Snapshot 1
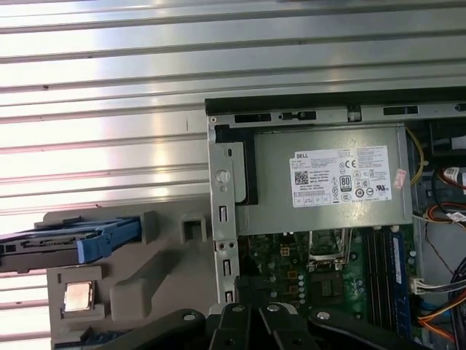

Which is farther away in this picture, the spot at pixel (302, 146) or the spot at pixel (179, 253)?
the spot at pixel (179, 253)
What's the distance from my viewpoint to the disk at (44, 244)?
21.9 cm
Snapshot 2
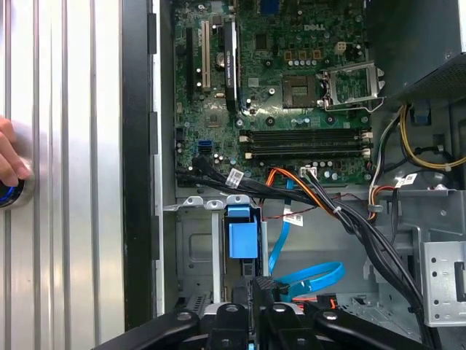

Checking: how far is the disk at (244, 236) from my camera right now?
21.8 cm
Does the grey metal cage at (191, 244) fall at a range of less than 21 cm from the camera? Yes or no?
no
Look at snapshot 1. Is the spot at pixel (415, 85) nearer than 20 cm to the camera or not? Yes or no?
no
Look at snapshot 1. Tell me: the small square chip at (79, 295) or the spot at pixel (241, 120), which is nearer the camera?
the spot at pixel (241, 120)
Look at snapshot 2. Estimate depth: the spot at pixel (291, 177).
31.8 cm
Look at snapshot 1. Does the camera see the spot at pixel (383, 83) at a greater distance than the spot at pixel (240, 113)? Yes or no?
yes
